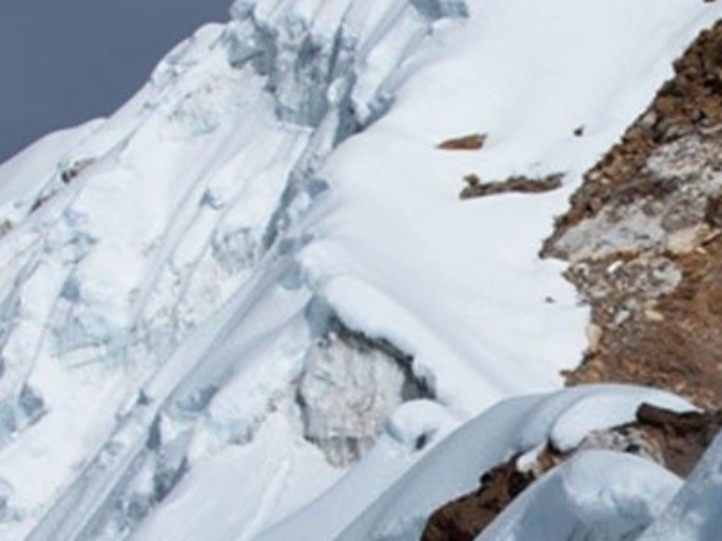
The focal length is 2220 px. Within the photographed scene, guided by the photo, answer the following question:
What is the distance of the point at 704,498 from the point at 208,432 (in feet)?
45.8

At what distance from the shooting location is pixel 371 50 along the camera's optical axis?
104 ft

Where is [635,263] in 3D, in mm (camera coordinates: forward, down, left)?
(25484, -75, -3116)

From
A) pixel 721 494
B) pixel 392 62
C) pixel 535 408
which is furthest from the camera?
pixel 392 62

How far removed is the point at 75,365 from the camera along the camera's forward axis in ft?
107

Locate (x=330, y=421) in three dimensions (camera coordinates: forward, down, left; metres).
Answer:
(23.00, 1.53, 0.29)

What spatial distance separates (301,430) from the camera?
2329 cm

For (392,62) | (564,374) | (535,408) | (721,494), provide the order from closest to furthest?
(721,494) < (535,408) < (564,374) < (392,62)

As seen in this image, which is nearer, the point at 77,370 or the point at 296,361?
the point at 296,361

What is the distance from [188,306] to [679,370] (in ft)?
31.7

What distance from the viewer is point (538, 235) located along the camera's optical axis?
2598 centimetres

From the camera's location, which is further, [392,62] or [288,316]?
[392,62]

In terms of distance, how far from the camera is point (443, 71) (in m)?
28.9

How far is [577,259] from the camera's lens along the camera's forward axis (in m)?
25.6

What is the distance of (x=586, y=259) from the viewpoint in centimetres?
2551

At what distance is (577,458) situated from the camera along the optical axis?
11775 mm

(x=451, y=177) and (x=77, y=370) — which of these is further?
(x=77, y=370)

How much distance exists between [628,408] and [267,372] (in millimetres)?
8646

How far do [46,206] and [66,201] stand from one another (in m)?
2.46

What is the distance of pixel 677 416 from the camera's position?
15.1 m

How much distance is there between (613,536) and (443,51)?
19.0 m

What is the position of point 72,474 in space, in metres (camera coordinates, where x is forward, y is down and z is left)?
(30.68, 2.68, 3.73)

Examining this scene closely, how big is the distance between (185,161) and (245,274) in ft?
18.4
